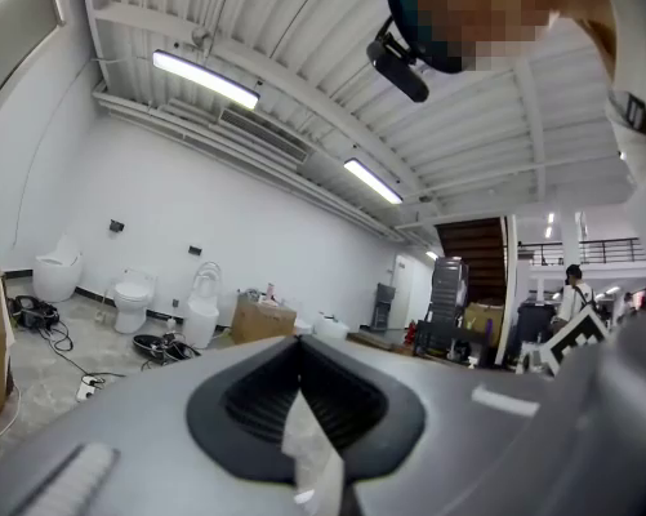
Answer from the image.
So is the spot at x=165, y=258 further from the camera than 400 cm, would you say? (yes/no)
no
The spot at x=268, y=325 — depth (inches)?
The spot at x=268, y=325 sits about 84.8 in away.
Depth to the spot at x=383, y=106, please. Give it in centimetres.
Roughly 162.8 cm.
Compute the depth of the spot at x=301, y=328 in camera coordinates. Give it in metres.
2.622 m or so.
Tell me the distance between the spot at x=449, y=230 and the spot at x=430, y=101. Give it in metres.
They're about 2.849 m apart.
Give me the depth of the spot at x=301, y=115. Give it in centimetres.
Close to 192.3 cm.
